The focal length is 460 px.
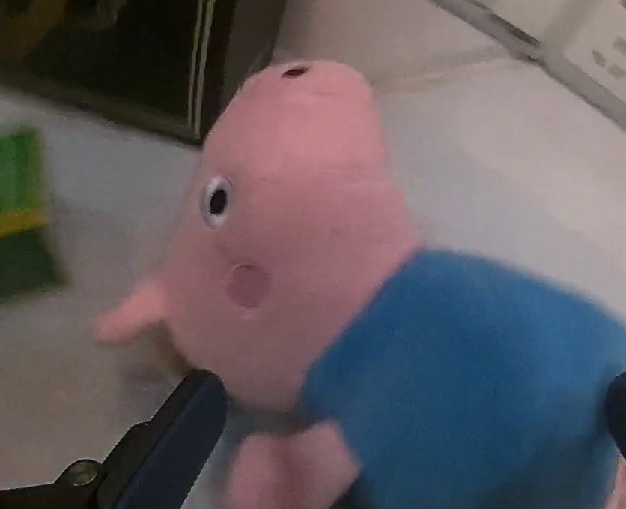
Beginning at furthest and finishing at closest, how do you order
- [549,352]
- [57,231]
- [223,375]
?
[57,231] > [223,375] > [549,352]

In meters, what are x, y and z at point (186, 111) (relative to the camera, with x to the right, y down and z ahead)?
(-0.070, -0.075, 0.235)

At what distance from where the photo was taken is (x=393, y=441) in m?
0.113

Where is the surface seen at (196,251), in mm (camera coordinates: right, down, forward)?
(-37, -1, 142)

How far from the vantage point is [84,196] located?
22.0 cm

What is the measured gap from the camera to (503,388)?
0.330ft

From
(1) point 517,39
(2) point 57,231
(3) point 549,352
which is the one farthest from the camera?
(1) point 517,39

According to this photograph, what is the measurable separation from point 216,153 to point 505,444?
113mm

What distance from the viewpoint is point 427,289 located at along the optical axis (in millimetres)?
114

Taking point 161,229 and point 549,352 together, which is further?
point 161,229

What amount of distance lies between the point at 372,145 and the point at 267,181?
0.031m

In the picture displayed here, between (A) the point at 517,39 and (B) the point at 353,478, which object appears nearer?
(B) the point at 353,478

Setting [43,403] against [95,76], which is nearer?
[43,403]

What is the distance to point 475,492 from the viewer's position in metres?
0.103

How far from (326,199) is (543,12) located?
19.0 cm

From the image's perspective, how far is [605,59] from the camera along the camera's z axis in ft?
0.661

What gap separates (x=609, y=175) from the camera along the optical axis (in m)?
0.245

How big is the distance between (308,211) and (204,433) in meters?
0.062

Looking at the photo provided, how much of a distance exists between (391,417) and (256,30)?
8.45 inches

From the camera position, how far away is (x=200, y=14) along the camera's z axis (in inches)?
7.32

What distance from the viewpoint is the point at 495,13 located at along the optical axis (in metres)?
0.226

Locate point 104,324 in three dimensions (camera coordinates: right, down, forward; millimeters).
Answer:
(-78, 25, 157)

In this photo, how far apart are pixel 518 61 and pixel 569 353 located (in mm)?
205
